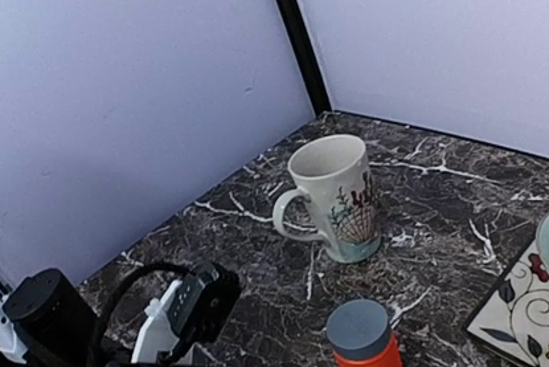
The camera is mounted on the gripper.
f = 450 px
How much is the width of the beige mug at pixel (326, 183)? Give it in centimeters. about 11.5 cm
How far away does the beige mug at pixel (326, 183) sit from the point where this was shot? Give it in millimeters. about 486 mm
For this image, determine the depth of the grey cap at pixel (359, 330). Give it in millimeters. about 344 mm
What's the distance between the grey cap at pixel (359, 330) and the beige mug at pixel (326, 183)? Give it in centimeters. about 18.9 cm
